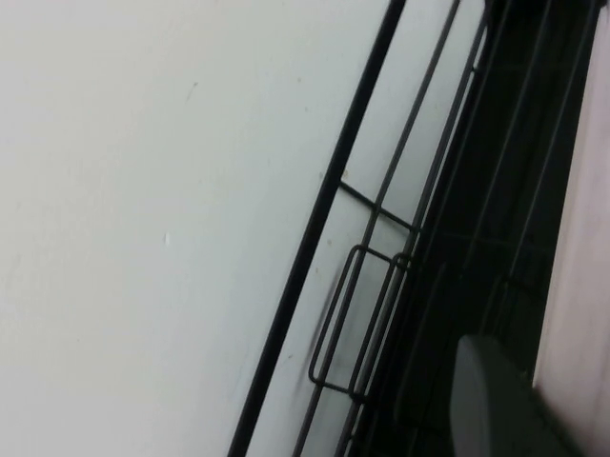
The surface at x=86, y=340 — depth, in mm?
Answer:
about 232 millimetres
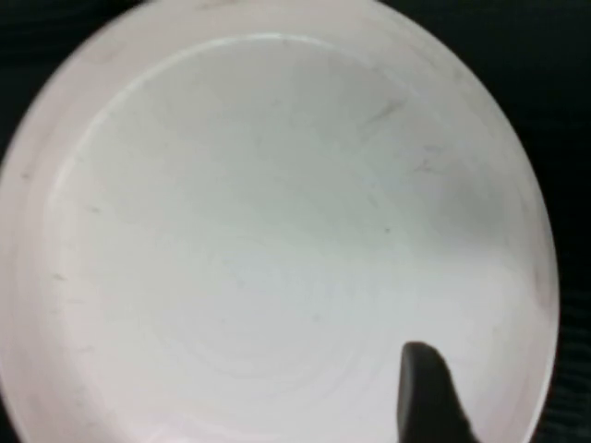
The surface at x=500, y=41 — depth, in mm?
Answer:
about 173 millimetres
